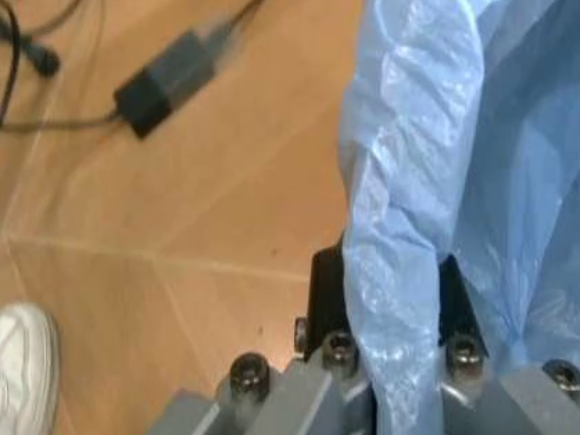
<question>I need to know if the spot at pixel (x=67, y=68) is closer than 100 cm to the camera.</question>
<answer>yes</answer>
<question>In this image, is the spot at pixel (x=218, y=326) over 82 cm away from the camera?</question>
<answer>no</answer>
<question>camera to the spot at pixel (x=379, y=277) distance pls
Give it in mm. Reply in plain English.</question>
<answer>From the viewpoint of this photo, the spot at pixel (x=379, y=277) is 93 mm away.</answer>
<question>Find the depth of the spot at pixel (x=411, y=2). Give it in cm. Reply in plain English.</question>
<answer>The spot at pixel (x=411, y=2) is at a depth of 10 cm.</answer>
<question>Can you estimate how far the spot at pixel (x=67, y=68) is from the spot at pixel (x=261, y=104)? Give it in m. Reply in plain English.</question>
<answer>The vector from the spot at pixel (x=261, y=104) to the spot at pixel (x=67, y=68) has a length of 0.29 m.</answer>
